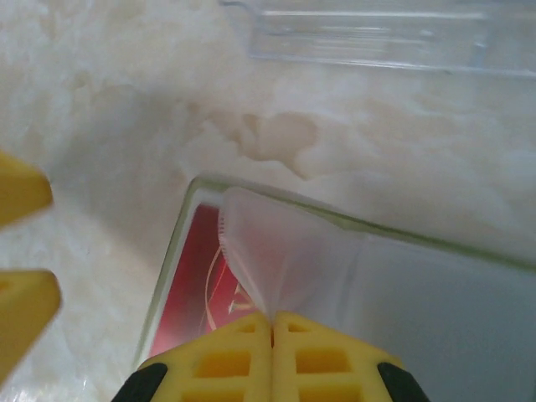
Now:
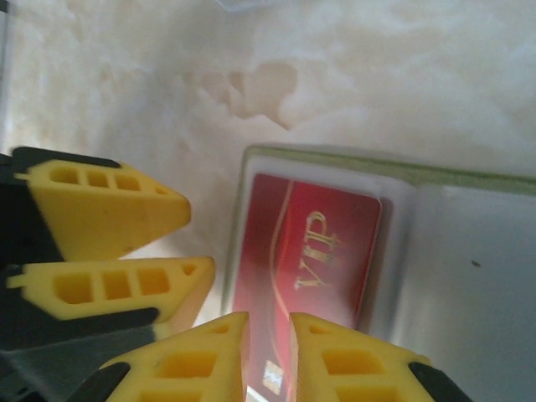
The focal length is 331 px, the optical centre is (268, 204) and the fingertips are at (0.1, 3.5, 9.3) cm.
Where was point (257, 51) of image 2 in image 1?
[277, 100]
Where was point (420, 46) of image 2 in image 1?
[437, 132]
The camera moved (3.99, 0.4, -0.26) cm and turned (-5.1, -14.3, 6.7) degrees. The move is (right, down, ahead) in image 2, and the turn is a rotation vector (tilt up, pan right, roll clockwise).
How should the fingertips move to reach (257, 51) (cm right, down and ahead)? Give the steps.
Same point in image 1: (277, 100)
Lens distortion: small
With the camera's turn undone = (277, 100) rotated by (5.1, 14.3, -6.7) degrees = (348, 57)
Parallax in x = 348 - 257 = 91 px
Pixels from centre = 348 - 268 = 80 px
Depth = (focal length · move right - pixels from centre · move ahead) / parallax = (331 · 3.99 - 80 · (-0.26)) / 91 = (1320.69 - (-20.8)) / 91 = 1341.49 / 91 = 14.7 cm
Right of the camera = (x - centre x) · depth / focal length = (257 - 268) · 14.7 / 331 = -0.5 cm
Down from the camera = (y - centre y) · depth / focal length = (51 - 204) · 14.7 / 331 = -6.8 cm
From the fingertips = (right, down, depth) - fingertips = (-0.5, -6.8, 14.7) - (0.1, 3.5, 9.3) = (-0.6, -10.3, 5.4) cm
Would the fingertips close on that exact spot? no
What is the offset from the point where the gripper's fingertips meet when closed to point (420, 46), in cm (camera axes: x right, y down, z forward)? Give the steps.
Same point in image 1: (437, 132)
Lens distortion: small
With the camera's turn undone = (437, 132) rotated by (5.1, 14.3, -6.7) degrees = (552, 55)
Parallax in x = 552 - 420 = 132 px
Pixels from centre = 552 - 268 = 284 px
Depth = (focal length · move right - pixels from centre · move ahead) / parallax = (331 · 3.99 - 284 · (-0.26)) / 132 = (1320.69 - (-73.84)) / 132 = 1394.53 / 132 = 10.6 cm
Right of the camera = (x - centre x) · depth / focal length = (420 - 268) · 10.6 / 331 = 4.9 cm
Down from the camera = (y - centre y) · depth / focal length = (46 - 204) · 10.6 / 331 = -5.1 cm
From the fingertips = (right, down, depth) - fingertips = (4.9, -5.1, 10.6) - (0.1, 3.5, 9.3) = (4.8, -8.6, 1.3) cm
Would the fingertips close on that exact spot? no
